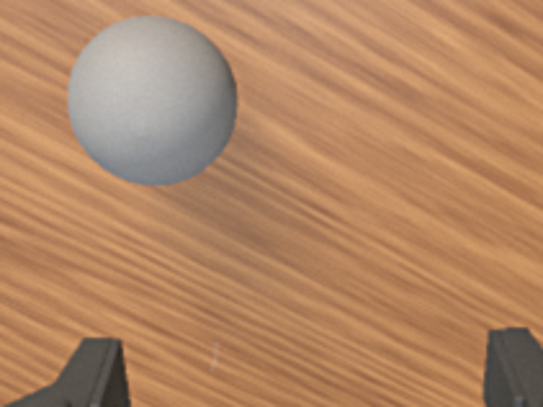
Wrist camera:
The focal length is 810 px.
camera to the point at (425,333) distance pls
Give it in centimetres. 26.2cm.
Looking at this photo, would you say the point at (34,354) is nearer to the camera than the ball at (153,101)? Nope.
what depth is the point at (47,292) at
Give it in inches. 10.1in.
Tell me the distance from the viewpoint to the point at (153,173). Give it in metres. 0.196m.
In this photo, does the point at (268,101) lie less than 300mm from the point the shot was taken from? Yep.
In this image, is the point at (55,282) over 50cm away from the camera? Nope.
